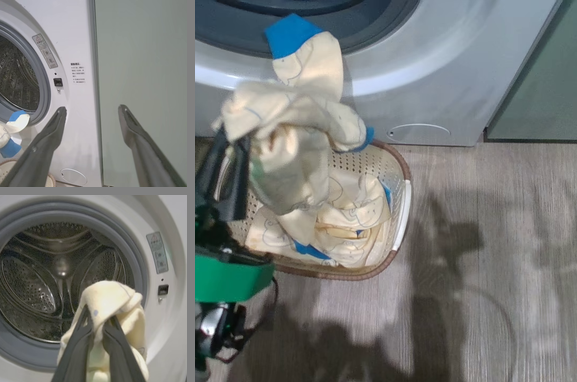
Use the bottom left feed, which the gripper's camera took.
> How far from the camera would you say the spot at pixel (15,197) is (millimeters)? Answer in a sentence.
Along the camera's viewing axis, the spot at pixel (15,197) is 215 millimeters out.
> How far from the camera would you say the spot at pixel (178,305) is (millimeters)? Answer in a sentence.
Along the camera's viewing axis, the spot at pixel (178,305) is 316 millimeters out.
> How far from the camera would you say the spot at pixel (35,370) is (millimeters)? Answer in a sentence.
Along the camera's viewing axis, the spot at pixel (35,370) is 346 millimeters out.
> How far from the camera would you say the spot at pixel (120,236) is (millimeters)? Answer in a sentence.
Along the camera's viewing axis, the spot at pixel (120,236) is 254 millimeters out.
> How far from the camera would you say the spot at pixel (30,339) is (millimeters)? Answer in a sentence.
Along the camera's viewing axis, the spot at pixel (30,339) is 373 millimeters out.
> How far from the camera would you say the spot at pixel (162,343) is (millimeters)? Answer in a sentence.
Along the camera's viewing axis, the spot at pixel (162,343) is 347 millimeters out.
